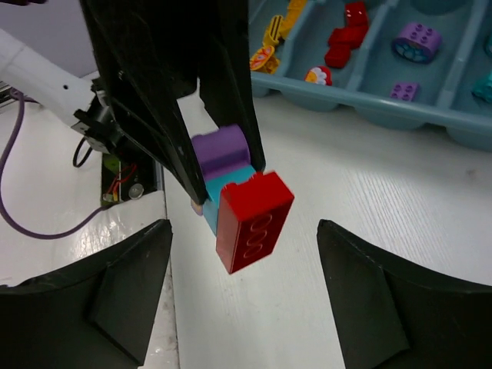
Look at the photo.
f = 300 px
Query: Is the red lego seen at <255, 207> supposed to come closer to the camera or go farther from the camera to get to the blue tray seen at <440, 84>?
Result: Farther.
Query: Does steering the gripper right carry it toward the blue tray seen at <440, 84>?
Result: Yes.
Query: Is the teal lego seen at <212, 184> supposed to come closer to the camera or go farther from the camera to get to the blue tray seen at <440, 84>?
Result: Farther.
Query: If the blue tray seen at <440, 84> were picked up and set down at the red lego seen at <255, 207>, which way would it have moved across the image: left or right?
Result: Left.
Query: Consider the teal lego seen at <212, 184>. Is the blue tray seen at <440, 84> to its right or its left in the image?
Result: Right.
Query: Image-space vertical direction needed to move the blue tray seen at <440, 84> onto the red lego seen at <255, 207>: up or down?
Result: Down.
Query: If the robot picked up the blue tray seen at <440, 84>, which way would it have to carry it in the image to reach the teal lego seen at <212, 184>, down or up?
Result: Down.
